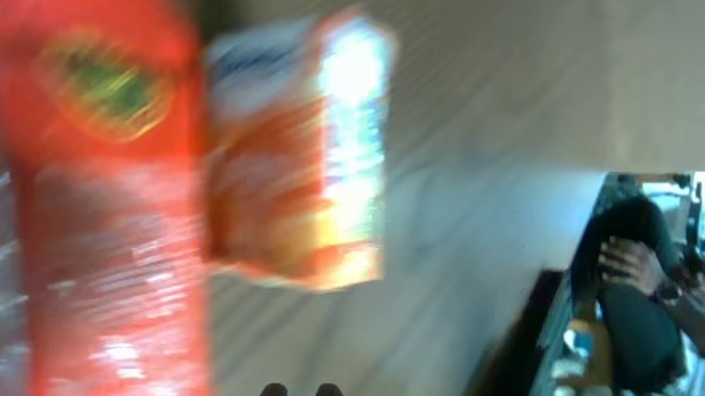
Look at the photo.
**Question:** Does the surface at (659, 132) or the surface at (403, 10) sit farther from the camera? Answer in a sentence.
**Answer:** Of the surface at (659, 132) and the surface at (403, 10), the more distant from the viewpoint is the surface at (659, 132).

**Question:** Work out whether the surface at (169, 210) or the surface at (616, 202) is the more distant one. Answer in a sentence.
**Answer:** In terms of distance to the camera, between the surface at (169, 210) and the surface at (616, 202) the larger belongs to the surface at (616, 202).

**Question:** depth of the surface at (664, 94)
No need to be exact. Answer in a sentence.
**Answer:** The surface at (664, 94) appears at a camera distance of 74cm.

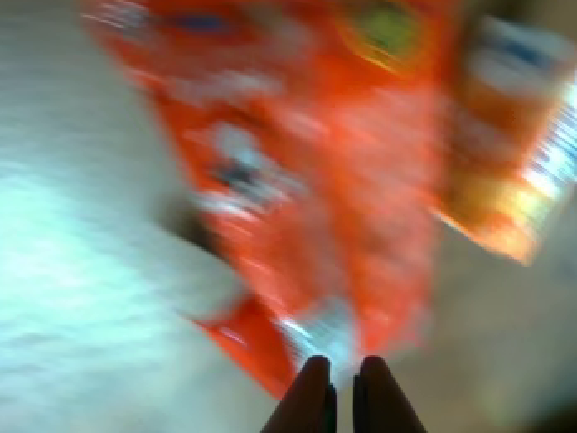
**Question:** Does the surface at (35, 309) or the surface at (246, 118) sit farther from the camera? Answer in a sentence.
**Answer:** Of the surface at (35, 309) and the surface at (246, 118), the more distant from the viewpoint is the surface at (35, 309).

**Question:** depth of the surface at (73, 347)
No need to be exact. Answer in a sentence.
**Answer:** The surface at (73, 347) appears at a camera distance of 19cm.

